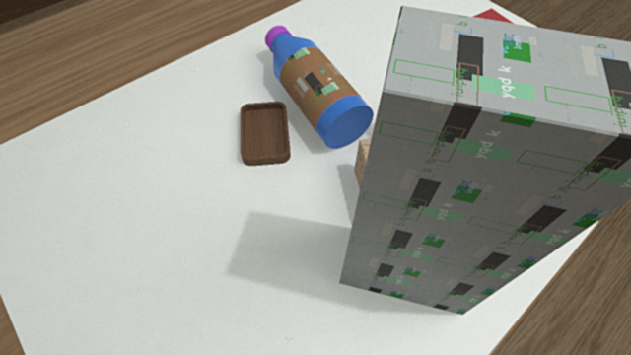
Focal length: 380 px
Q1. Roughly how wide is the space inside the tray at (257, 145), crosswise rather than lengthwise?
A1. Around 4 centimeters.

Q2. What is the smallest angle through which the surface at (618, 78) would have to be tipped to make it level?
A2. Around 0 degrees.

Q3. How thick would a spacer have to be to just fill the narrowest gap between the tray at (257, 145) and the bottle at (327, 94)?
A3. Around 1 centimeter.

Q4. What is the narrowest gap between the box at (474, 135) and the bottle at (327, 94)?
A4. Around 8 centimeters.

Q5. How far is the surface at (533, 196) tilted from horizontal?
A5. Around 90 degrees.

